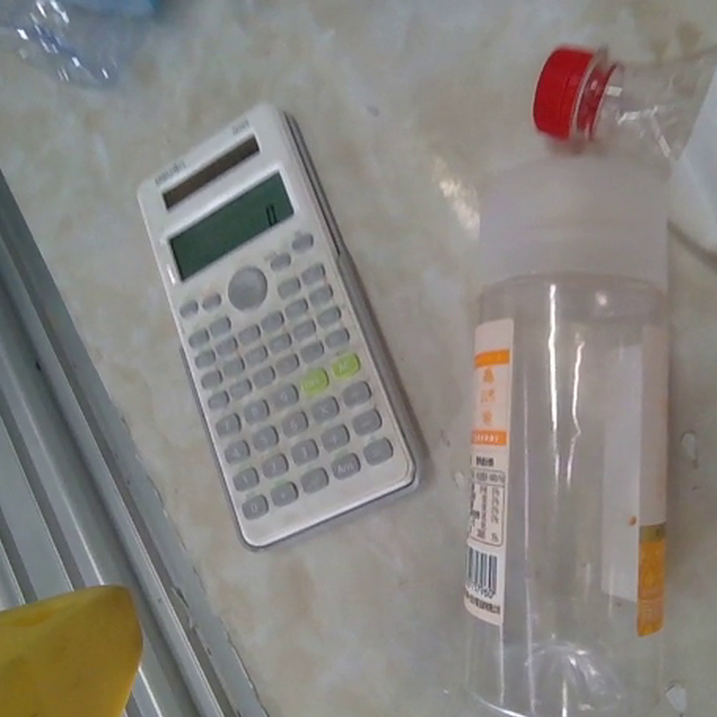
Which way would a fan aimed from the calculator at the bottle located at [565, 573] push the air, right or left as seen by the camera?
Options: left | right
right

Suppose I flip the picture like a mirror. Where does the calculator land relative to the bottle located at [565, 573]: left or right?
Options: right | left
right

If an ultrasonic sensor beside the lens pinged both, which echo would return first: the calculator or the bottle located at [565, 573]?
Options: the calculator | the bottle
the bottle

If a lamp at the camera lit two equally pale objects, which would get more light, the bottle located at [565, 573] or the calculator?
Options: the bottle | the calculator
the bottle

